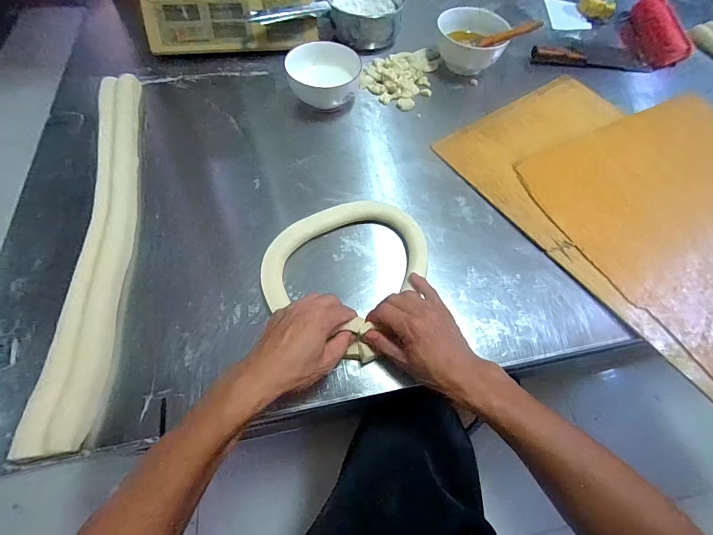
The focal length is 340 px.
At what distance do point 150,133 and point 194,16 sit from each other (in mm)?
285

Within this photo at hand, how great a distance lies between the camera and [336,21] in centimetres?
72.3

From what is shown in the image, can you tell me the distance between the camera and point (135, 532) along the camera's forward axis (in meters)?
0.28

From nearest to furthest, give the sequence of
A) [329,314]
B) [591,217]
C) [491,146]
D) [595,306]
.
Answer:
[329,314]
[595,306]
[591,217]
[491,146]

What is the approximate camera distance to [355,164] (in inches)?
23.91

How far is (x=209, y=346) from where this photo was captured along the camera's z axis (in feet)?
1.47

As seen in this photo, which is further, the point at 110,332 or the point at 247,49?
the point at 247,49

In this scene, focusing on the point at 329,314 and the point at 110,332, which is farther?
the point at 110,332

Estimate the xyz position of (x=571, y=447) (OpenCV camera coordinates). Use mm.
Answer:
(212, 175, 333)

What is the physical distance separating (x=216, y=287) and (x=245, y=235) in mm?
92

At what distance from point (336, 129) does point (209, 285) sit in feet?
1.24

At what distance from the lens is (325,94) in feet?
2.09

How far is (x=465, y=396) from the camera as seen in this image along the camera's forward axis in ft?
1.18

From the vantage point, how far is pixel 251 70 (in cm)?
70.9

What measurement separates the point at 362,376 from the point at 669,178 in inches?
24.86

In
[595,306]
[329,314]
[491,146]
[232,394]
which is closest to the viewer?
[232,394]

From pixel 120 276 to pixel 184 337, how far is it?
13.2 centimetres

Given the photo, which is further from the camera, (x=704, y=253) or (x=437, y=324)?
(x=704, y=253)

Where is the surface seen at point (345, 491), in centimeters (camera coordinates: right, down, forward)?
(-1.4, 32.0, 50.4)

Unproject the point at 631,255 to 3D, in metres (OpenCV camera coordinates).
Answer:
(0.424, -0.019, 0.507)

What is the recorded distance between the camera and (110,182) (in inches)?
21.49

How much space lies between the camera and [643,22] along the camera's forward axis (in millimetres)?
812

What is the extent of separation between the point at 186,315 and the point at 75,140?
430 millimetres
